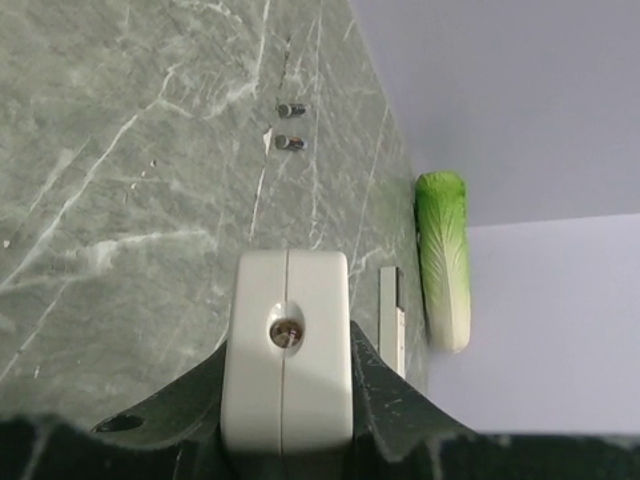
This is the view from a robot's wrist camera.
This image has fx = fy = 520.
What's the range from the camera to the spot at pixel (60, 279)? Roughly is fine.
I'd say 21 centimeters.
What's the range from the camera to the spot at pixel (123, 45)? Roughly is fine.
I'd say 26 centimeters.
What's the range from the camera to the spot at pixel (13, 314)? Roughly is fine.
I'd say 19 centimeters.
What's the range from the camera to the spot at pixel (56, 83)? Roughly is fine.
I'd say 22 centimeters.
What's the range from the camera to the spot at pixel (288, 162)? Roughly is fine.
I'd say 43 centimeters.
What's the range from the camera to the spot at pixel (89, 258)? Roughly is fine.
I'd say 23 centimeters.
